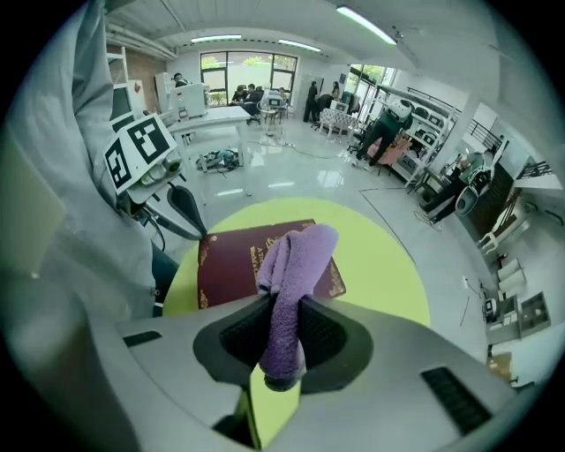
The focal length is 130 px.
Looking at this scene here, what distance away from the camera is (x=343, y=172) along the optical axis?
212.9 centimetres

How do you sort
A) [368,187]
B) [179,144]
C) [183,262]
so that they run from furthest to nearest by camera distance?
[368,187]
[179,144]
[183,262]

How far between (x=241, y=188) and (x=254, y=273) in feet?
4.764

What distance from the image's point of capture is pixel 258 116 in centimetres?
326.7

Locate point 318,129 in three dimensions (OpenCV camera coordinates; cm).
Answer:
(110.7, -327.8, 379.8)

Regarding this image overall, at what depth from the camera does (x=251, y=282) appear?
0.184m

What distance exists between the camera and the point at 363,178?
2151 millimetres

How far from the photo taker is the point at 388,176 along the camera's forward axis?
8.417ft

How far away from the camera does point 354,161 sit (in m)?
2.479

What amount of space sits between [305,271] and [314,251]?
0.019 meters

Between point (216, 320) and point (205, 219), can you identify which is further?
point (205, 219)

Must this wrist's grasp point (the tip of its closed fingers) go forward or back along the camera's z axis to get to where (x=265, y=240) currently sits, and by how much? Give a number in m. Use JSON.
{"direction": "forward", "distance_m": 0.123}

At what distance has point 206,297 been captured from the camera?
6.33 inches

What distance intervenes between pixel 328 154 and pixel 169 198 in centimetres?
297.8

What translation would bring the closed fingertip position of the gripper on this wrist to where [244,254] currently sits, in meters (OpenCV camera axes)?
(-0.059, -0.007, 0.102)

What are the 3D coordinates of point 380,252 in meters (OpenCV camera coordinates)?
(0.248, 0.066, 0.301)

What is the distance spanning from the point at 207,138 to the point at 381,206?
93.74 inches

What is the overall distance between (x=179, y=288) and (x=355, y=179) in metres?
2.507

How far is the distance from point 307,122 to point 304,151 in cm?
316.0

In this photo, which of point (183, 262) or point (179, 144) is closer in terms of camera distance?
point (183, 262)

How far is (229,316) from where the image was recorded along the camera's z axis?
0.201ft

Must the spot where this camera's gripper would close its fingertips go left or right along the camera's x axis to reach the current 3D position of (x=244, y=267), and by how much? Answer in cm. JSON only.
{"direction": "left", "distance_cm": 5.7}

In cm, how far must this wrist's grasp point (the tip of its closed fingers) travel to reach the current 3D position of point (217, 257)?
13.8

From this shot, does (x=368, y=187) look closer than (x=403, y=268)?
No

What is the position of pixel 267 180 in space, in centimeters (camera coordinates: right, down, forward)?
(-22.3, -59.5, 164.2)

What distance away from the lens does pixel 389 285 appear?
9.79 inches

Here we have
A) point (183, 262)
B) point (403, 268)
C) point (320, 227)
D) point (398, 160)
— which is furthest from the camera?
point (398, 160)
